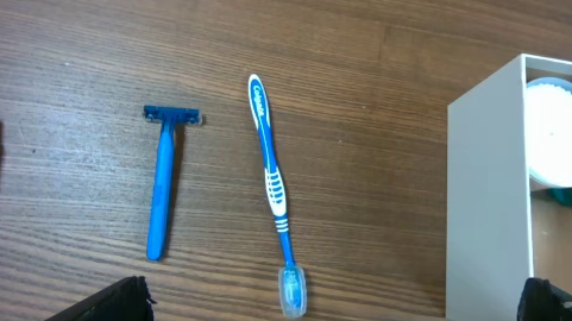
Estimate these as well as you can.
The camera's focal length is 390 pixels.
Along the line the hand is pointing, how far ahead of the fingertips does the blue toothbrush located at x=291, y=279 lie in centimeters?

Approx. 13.9 cm.

Is the blue razor located at x=175, y=117 at a distance of less than 20 cm from the tips of the gripper fingers?

nope

The blue toothbrush located at x=291, y=279 sideways from the fingers: how far in centimeters?

Estimate: 3.1 cm to the left.

